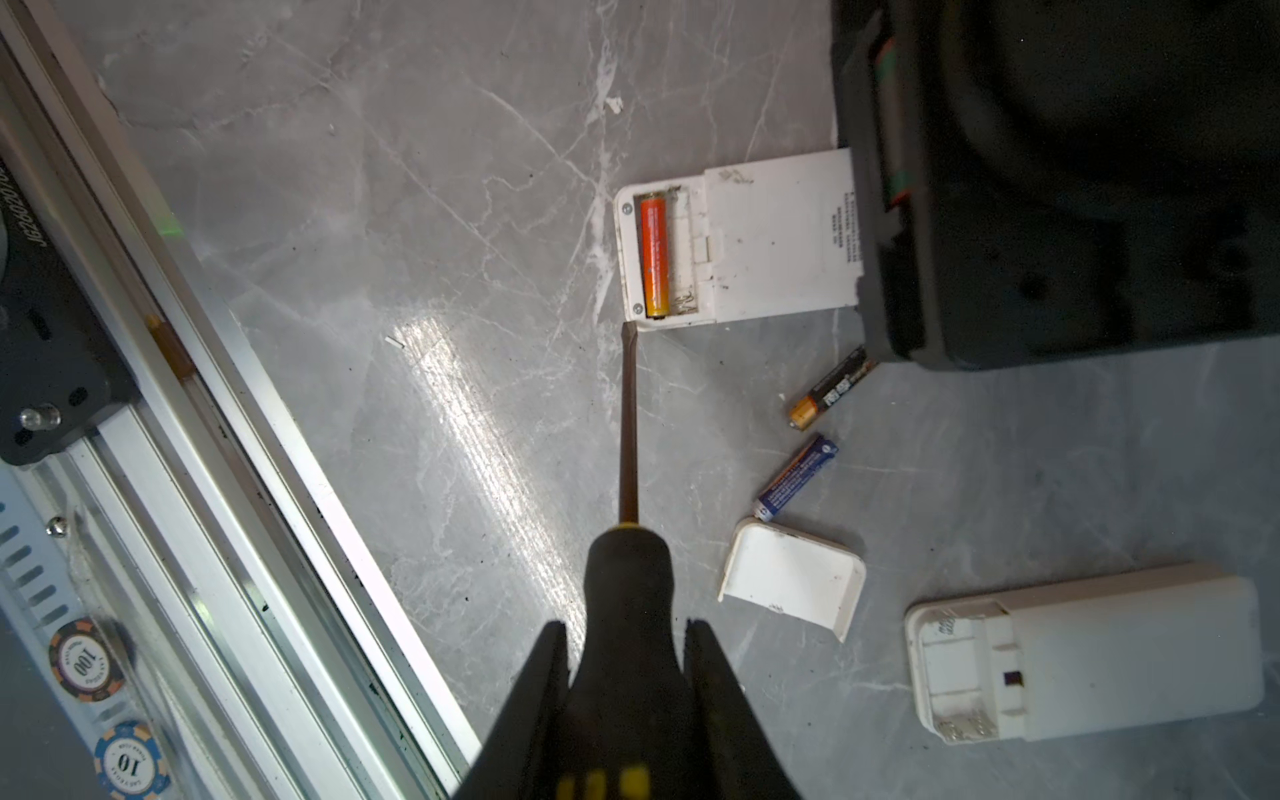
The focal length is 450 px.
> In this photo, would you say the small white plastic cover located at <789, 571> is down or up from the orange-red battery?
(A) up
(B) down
B
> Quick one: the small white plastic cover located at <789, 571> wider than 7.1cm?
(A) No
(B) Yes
A
